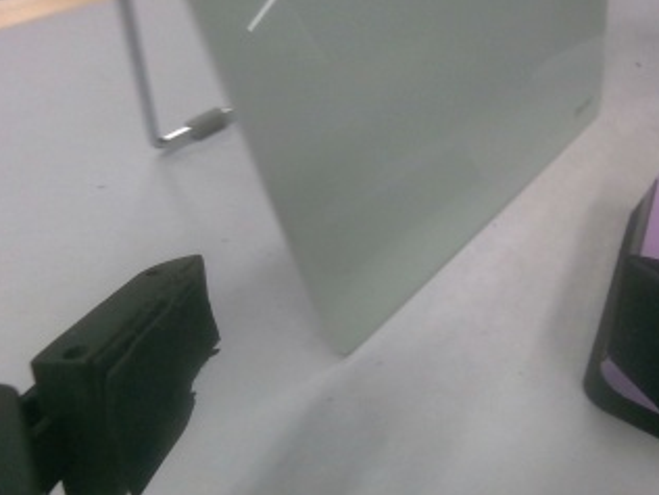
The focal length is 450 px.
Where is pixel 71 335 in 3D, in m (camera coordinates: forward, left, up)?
(0.067, 0.036, -0.012)

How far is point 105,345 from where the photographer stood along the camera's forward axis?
0.209 ft

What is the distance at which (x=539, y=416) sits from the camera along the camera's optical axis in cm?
14.9

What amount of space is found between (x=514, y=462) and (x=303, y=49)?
0.454 feet

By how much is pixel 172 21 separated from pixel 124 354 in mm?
310

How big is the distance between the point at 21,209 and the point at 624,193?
0.285 meters

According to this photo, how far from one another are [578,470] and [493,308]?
0.062m

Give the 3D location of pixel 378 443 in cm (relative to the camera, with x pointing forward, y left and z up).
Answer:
(14.6, -1.6, -6.4)

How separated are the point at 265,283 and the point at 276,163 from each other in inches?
3.02

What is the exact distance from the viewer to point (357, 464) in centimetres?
14.2

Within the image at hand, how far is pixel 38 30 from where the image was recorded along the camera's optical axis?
307mm

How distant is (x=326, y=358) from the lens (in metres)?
0.165

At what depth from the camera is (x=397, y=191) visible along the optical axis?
0.155m

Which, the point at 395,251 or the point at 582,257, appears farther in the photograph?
the point at 582,257

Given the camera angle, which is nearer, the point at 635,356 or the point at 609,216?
the point at 635,356

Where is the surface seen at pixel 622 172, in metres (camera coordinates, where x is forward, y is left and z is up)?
(0.223, -0.153, 0.039)

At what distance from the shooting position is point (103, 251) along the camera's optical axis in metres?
0.197

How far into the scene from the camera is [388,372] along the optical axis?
161mm

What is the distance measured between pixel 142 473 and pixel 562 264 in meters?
0.177

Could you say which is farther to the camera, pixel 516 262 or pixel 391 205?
pixel 516 262

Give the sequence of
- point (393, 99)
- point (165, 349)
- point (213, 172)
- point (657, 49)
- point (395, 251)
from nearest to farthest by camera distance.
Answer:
point (165, 349), point (393, 99), point (395, 251), point (213, 172), point (657, 49)

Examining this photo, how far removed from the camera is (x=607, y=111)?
10.08 inches

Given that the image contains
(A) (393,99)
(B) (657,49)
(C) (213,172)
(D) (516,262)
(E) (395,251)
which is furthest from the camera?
(B) (657,49)
